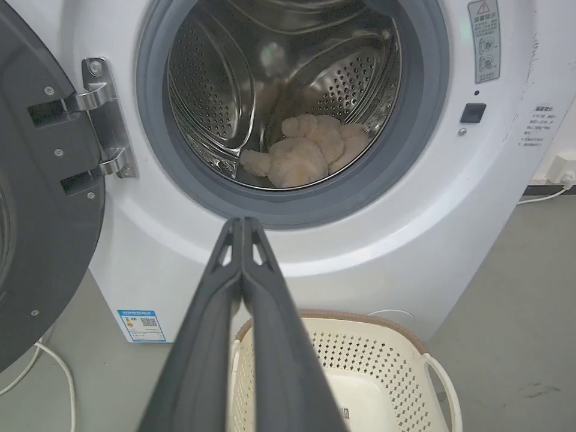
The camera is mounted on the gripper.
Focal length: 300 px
Give me the depth of the plush at pixel <305, 156>. Answer in cm. Answer in JSON.
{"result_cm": 61.3}
Give me the direct distance from the plush at pixel <305, 156> to the spot at pixel <405, 75>. Answer in cm. Answer in JSON.
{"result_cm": 28.6}
I want the one farther from the camera, the spot at pixel <522, 215> or the spot at pixel <425, 210>. Answer in JSON.
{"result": "spot at pixel <522, 215>"}
Estimate the real-world distance between the spot at pixel <477, 131> and the spot at pixel <460, 238>. Answer in cm. Answer in JSON.
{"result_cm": 15.3}
how far is it the spot at pixel <425, 210> to the spot at pixel <522, 215>
Answer in cm. Answer in JSON.
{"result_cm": 81.6}
